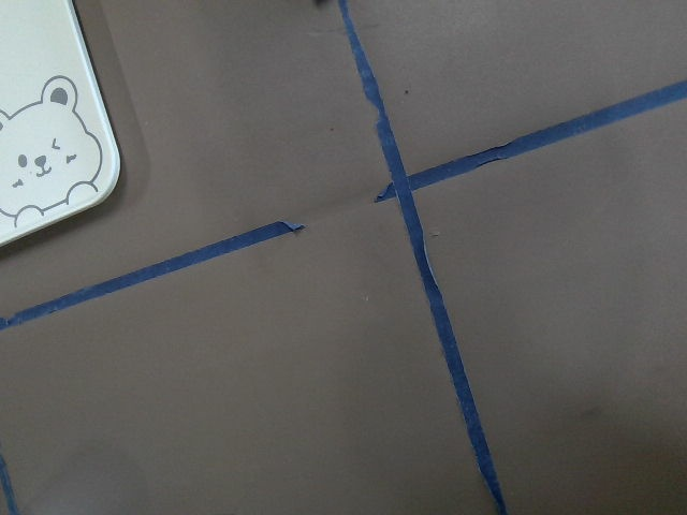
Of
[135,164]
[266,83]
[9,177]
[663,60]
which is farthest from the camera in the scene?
[9,177]

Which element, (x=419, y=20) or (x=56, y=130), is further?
(x=56, y=130)

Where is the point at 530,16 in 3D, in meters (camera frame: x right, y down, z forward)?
(0.114, -0.147, 0.304)

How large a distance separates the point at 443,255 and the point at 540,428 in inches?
4.90

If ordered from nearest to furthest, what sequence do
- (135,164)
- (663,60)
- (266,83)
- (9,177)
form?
(663,60), (266,83), (135,164), (9,177)

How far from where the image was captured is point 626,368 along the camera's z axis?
0.983 feet

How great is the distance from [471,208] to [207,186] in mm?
188

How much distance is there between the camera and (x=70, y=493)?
40.6cm

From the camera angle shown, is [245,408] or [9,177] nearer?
[245,408]

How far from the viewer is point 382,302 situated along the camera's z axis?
33.5cm

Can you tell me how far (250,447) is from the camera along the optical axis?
36.4 cm

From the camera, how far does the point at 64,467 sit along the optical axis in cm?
40.6

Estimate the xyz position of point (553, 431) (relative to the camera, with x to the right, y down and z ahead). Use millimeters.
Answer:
(131, 111, 311)

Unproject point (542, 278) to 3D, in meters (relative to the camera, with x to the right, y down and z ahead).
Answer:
(0.123, 0.014, 0.309)

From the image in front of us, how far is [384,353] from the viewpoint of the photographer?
33.6 centimetres

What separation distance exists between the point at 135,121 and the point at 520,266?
296mm

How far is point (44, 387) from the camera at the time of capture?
0.407 m

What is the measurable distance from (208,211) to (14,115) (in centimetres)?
19.0

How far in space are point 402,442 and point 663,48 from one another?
0.291 meters

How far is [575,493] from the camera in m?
0.310

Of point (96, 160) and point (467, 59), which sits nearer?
point (467, 59)

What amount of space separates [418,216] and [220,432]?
8.50 inches

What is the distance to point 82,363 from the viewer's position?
397mm
